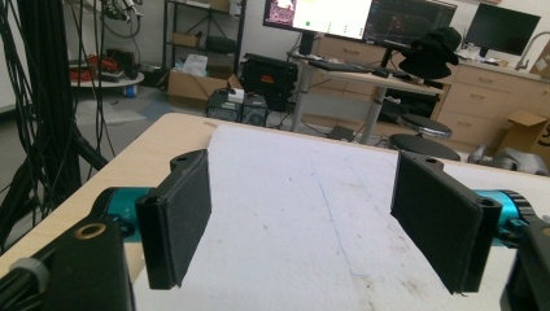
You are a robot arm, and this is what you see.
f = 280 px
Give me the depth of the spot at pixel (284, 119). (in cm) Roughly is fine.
roughly 274 cm
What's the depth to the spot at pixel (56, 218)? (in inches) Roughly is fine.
roughly 8 in
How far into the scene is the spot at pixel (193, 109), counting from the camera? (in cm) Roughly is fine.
roughly 250 cm
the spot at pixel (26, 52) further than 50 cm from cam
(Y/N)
Y
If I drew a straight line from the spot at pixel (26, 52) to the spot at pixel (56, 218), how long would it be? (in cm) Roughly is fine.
roughly 86 cm
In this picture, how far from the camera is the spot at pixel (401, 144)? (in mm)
roughly 1278 mm
